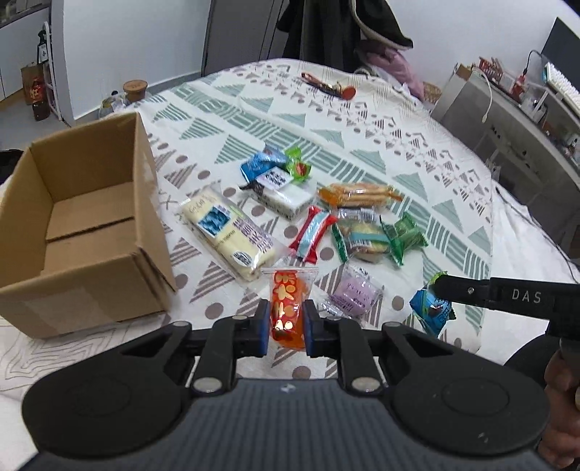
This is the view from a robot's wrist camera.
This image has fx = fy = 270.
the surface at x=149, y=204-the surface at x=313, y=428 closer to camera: the surface at x=313, y=428
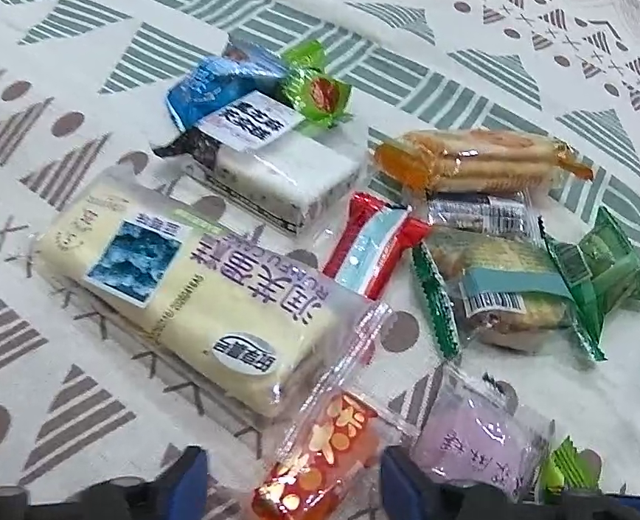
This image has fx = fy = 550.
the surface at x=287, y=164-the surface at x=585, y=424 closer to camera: the surface at x=585, y=424
